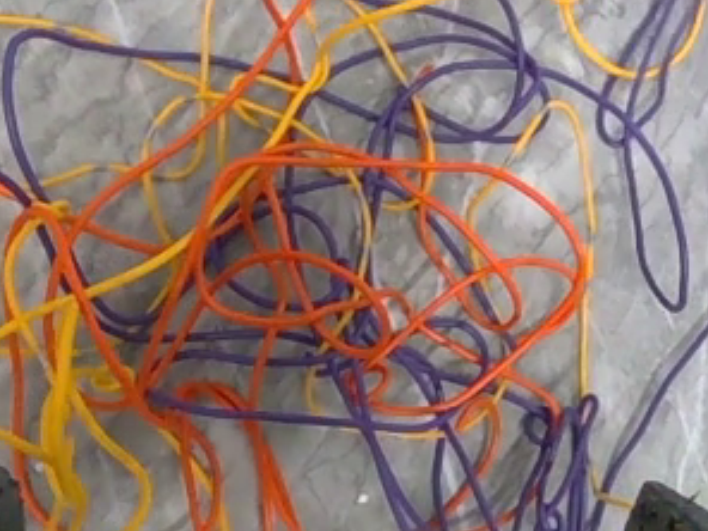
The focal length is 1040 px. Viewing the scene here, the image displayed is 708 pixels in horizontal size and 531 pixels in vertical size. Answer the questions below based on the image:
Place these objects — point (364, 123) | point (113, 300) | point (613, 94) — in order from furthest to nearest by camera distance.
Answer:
1. point (613, 94)
2. point (364, 123)
3. point (113, 300)

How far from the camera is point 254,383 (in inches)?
9.41

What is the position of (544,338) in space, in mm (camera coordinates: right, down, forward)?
(50, 19, 269)

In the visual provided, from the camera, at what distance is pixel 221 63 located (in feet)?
0.809

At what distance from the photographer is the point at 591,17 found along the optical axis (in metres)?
0.284

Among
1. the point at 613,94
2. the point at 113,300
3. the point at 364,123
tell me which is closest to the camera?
the point at 113,300

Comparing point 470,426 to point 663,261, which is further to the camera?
point 663,261

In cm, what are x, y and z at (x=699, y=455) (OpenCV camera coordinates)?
(9.7, 5.3, 28.3)

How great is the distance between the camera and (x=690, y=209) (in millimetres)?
290

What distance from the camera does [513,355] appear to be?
0.856 feet

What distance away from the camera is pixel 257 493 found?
0.239 metres

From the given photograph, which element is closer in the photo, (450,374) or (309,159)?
(309,159)

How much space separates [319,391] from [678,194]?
0.118 m

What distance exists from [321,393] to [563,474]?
0.231ft

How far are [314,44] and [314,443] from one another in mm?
96

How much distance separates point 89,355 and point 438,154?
10.0 cm

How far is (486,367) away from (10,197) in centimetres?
11.9

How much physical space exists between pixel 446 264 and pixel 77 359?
0.305ft

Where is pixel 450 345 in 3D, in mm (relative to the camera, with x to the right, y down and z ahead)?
(24, 20, 258)

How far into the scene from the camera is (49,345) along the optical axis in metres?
0.225

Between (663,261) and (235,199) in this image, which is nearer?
(235,199)

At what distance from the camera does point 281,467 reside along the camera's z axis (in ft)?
0.791

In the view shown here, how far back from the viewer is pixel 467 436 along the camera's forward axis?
0.850 feet
